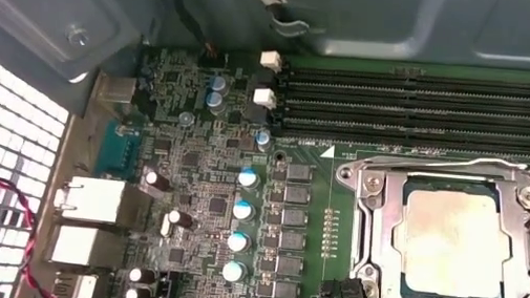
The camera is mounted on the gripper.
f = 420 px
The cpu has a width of 4.9 cm.
